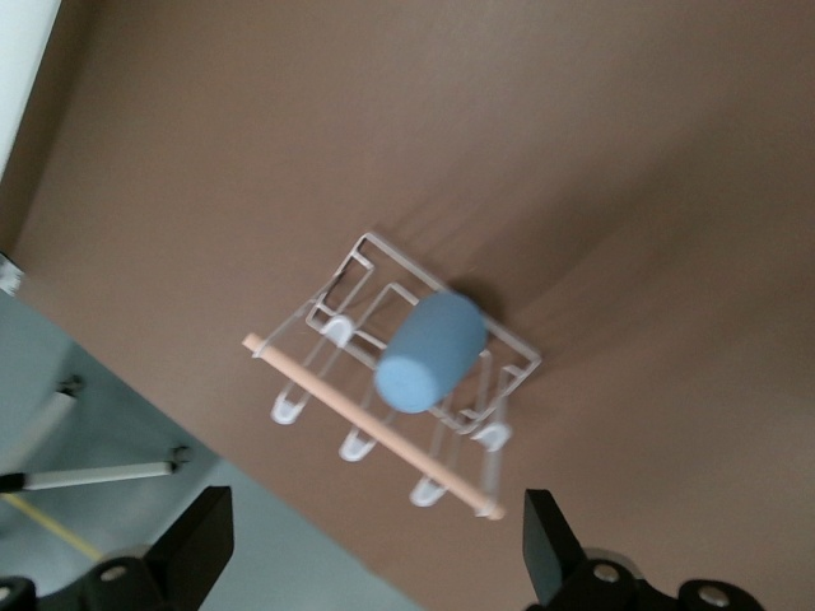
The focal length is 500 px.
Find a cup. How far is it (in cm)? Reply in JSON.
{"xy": [432, 353], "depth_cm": 38.1}
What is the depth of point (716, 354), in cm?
48.1
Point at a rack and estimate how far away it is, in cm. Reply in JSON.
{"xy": [383, 255], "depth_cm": 51.9}
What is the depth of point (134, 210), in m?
0.568
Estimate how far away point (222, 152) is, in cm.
51.2
